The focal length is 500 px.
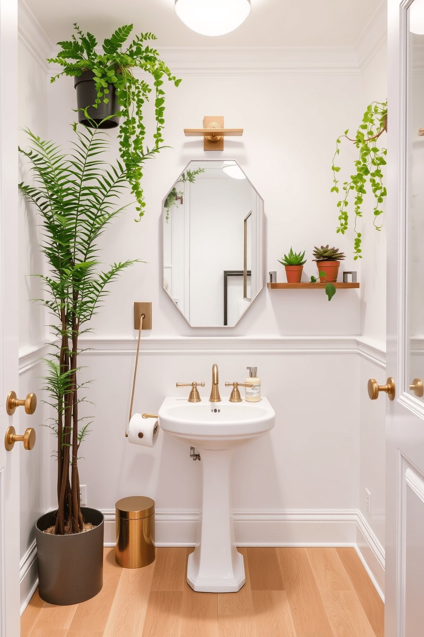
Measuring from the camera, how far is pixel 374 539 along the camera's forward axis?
7.08 ft

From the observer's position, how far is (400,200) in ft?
3.95

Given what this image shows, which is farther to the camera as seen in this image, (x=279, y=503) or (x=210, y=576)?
(x=279, y=503)

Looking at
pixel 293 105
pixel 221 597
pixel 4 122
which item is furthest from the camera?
pixel 293 105

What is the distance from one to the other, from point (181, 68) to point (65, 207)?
2.97 ft

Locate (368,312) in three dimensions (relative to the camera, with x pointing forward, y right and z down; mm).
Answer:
(2320, 733, -29)

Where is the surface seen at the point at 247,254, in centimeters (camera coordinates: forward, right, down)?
(240, 17, -31)

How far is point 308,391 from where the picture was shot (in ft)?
8.04

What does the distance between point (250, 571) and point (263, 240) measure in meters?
1.52

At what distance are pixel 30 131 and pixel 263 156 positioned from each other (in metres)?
1.06

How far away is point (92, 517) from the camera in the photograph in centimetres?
217

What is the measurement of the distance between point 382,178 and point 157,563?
1.99 metres

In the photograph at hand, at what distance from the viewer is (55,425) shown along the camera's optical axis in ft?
7.95

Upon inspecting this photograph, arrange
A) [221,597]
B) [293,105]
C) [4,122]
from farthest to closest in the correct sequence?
[293,105] > [221,597] > [4,122]

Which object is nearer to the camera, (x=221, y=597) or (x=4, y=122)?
(x=4, y=122)

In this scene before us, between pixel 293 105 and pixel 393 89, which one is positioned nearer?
pixel 393 89

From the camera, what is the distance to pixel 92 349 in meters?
2.41

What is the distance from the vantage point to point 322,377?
2445mm

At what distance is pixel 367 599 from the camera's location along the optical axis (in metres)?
1.99

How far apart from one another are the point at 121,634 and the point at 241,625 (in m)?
0.45

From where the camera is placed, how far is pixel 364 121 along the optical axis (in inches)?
75.9

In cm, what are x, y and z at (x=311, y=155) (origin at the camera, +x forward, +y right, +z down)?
(240, 48, -79)

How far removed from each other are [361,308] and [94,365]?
4.38 feet
